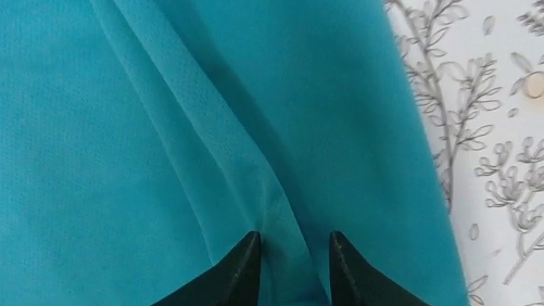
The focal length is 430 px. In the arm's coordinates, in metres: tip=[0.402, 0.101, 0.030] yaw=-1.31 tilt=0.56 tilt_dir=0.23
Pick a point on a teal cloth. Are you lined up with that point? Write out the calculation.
Teal cloth: at (173, 88)
Going straight down, the gripper lands at: (293, 238)
Gap right in the image ~ -0.039 m
Gap up in the image ~ 0.051 m
Image right, in the arm's axes = (cos(yaw), sin(yaw)) = (cos(-1.31), sin(-1.31)) = (0.258, -0.966)
Image up, in the arm's axes = (-sin(yaw), cos(yaw)) = (0.966, 0.258)
Move = gap right * image right + gap up * image up = -0.039 * (0.258, -0.966) + 0.051 * (0.966, 0.258) = (0.039, 0.051) m
Goal = tip + move = (0.402, 0.101) + (0.039, 0.051) = (0.441, 0.152) m
Length of the move = sqrt(0.039**2 + 0.051**2) = 0.064 m
Lined up (within 0.02 m)? 0.064 >= 0.02, so no
